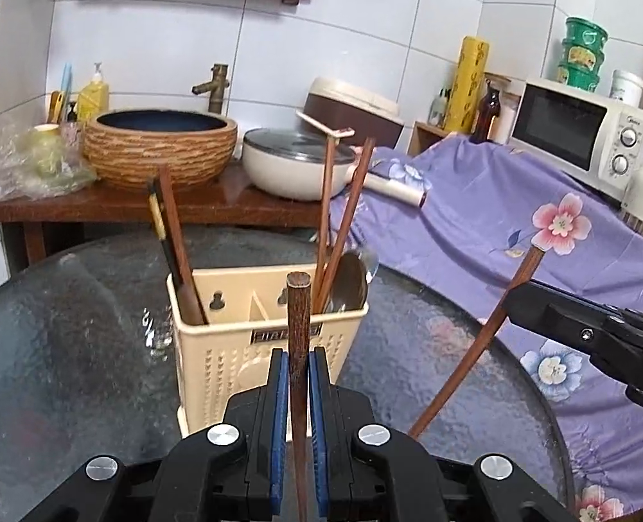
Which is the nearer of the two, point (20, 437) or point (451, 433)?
point (20, 437)

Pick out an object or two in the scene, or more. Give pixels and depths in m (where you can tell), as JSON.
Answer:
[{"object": "woven basin", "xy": [160, 146], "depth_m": 0.740}, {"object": "purple floral cloth", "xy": [525, 224], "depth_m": 0.919}, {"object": "round glass table", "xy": [44, 372]}, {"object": "white lidded pot", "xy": [294, 165], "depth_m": 0.855}, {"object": "wooden chopstick", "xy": [299, 313], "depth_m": 0.110}, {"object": "metal spoon", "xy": [353, 281], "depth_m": 0.303}]

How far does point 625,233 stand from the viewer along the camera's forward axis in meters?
0.674

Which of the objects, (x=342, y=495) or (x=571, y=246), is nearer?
(x=342, y=495)

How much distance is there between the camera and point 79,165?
29.90 inches

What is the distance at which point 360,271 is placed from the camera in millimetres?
297

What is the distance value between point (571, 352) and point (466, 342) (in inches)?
13.01

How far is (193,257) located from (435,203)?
599 mm

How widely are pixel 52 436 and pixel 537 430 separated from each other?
21.45 inches

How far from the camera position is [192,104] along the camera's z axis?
3.635 ft

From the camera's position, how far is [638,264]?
2.085ft

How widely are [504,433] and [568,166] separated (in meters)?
0.827

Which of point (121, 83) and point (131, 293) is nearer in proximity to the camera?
point (131, 293)

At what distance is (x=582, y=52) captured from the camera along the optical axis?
0.861m

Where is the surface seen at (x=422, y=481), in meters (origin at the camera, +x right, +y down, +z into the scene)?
(0.020, 0.042, 0.064)

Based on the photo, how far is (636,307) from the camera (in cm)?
60.6

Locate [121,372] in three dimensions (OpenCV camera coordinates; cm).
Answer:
(-21.6, 12.3, 37.7)

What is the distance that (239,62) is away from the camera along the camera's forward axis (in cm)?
109.5
